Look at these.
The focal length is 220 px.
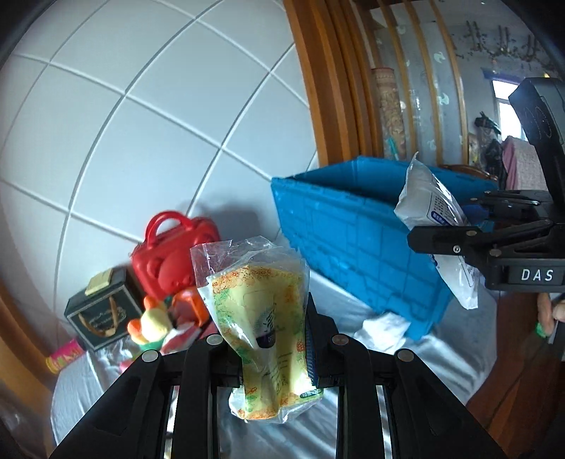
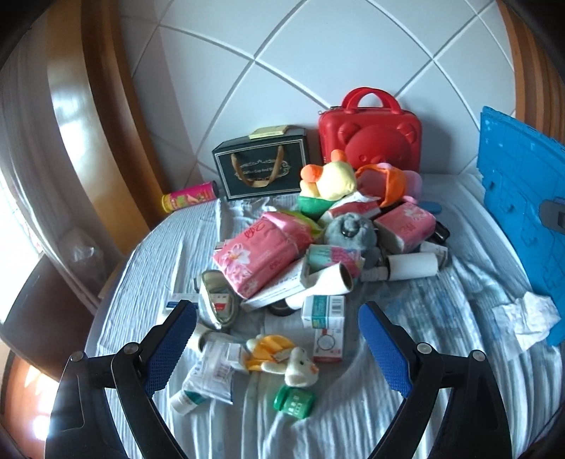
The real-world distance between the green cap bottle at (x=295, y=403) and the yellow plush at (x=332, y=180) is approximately 13.9 inches.
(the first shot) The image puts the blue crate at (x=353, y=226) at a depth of 15.3 inches.
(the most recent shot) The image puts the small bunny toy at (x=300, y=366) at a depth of 9.4 inches.
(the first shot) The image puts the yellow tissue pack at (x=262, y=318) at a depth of 3.2 inches.
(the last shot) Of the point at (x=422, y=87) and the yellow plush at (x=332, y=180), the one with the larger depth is the point at (x=422, y=87).
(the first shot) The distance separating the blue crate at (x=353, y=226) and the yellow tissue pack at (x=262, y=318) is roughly 13.5 inches.
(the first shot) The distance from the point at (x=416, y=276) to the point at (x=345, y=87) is 36.3 inches.
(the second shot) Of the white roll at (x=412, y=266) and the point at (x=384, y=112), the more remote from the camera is the point at (x=384, y=112).
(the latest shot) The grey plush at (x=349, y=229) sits 13.0 inches from the camera.
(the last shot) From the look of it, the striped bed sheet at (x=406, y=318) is 11.4 inches from the camera.
